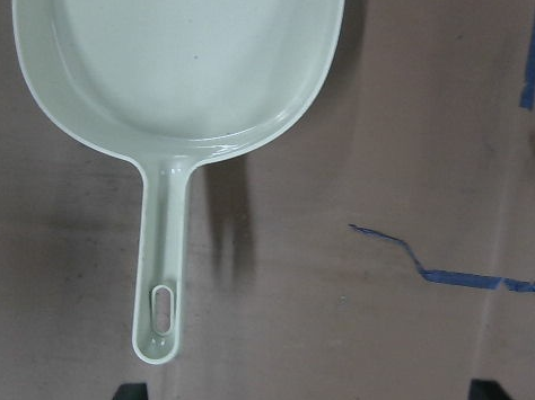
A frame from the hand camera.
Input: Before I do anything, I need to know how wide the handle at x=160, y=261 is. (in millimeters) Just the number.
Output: 28
